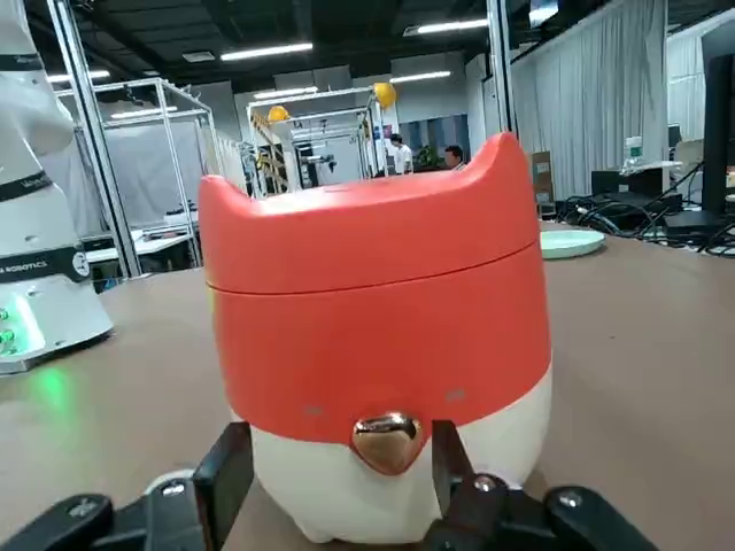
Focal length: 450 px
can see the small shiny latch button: true
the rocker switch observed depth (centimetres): can't see any rocker switch
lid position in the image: column 373, row 235
